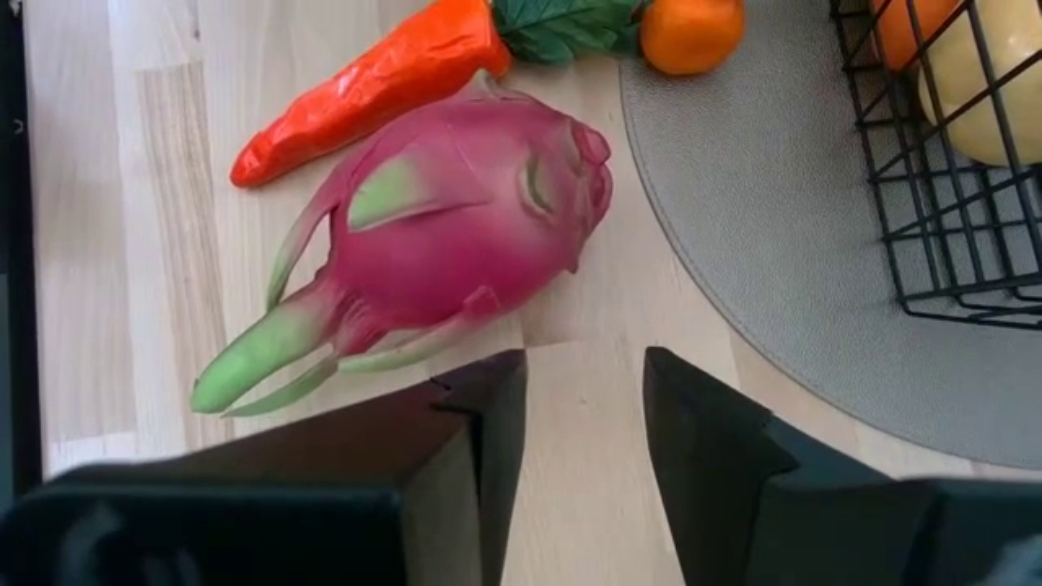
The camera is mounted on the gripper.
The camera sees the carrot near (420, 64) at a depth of 23.0 centimetres.
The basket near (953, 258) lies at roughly 24.2 centimetres from the camera.
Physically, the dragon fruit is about 14.4 centimetres in length.
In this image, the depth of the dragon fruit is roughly 16.1 centimetres.
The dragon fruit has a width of 7.3 centimetres.
